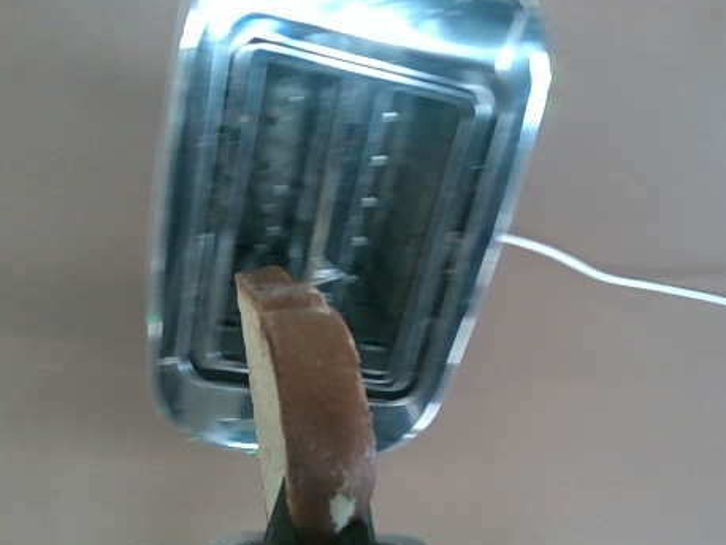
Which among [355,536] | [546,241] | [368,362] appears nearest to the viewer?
[355,536]

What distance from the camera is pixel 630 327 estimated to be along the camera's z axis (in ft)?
1.75

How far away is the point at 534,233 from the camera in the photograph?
487 millimetres

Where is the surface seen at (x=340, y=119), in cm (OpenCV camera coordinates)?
(-1.0, -6.5, 26.1)

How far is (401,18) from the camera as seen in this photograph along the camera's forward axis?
0.24m

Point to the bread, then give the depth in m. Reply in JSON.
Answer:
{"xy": [313, 414], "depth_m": 0.136}

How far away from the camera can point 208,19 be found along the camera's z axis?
23.8cm

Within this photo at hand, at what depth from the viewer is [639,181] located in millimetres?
482

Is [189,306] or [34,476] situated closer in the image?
[189,306]

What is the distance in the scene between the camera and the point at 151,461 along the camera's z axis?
52.3 centimetres

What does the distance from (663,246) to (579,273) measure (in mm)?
75

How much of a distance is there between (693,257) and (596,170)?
0.415 ft

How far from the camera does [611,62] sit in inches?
17.45

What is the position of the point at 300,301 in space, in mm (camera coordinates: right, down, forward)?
(-16, 8, 158)

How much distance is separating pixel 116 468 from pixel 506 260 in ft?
1.22

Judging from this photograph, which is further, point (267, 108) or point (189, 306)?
point (189, 306)

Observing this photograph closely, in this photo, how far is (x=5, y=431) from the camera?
494 millimetres

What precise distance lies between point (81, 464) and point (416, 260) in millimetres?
376
